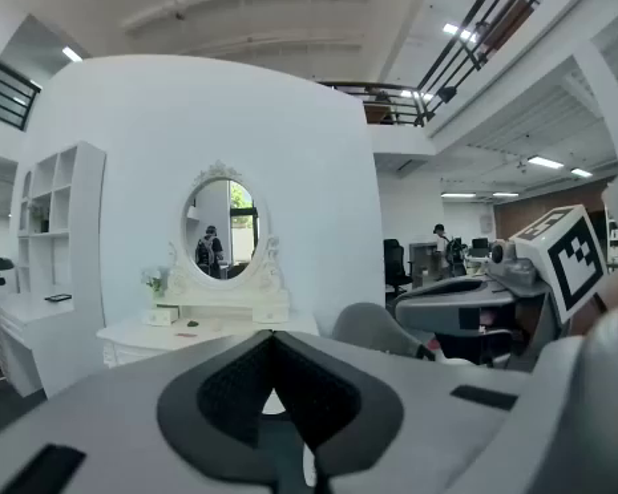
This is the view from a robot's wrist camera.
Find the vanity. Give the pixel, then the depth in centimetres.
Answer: (197, 333), 74 centimetres
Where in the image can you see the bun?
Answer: Not in this picture.
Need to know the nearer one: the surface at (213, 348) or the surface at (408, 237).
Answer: The surface at (213, 348).
